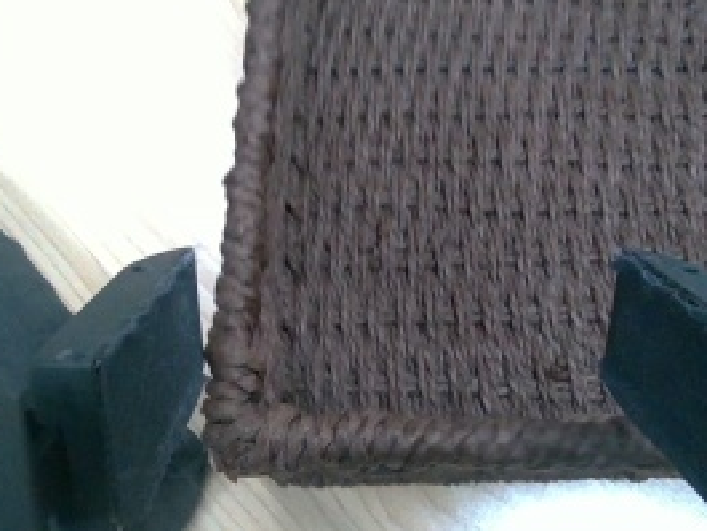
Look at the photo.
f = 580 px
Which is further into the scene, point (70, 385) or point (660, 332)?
Point (660, 332)
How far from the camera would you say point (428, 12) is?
30.3 cm
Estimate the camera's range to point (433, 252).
24.9 cm
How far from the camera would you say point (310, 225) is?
25.3 cm
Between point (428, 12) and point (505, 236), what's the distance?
13.4 cm
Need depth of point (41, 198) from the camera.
25.7 cm
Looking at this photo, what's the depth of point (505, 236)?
25.2 cm
